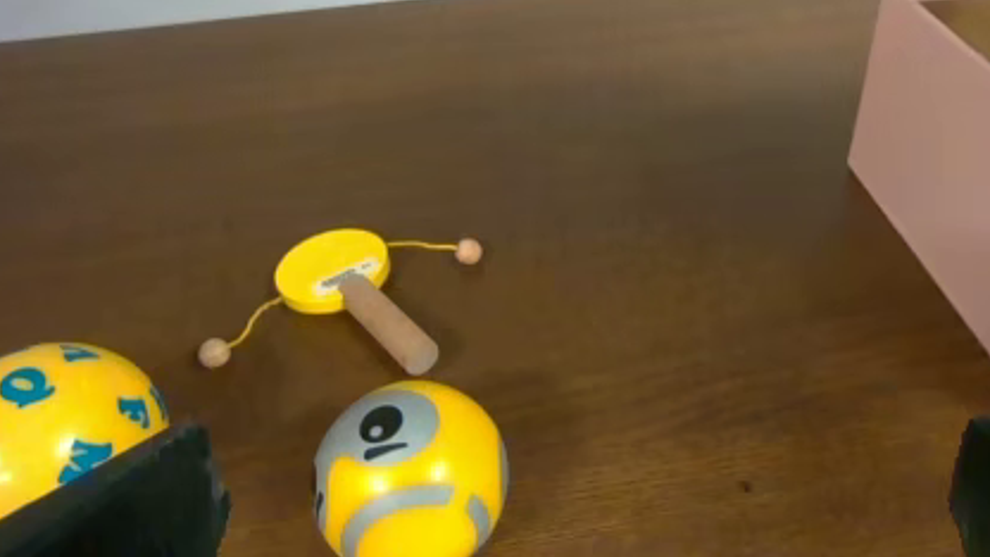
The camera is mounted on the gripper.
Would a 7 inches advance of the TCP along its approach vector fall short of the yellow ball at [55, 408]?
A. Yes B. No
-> B
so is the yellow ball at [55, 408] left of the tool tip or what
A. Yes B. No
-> A
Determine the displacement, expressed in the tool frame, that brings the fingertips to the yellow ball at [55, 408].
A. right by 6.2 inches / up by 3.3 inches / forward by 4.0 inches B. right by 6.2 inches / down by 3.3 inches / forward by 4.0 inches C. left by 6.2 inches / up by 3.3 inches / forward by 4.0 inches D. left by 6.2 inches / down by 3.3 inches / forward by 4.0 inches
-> D
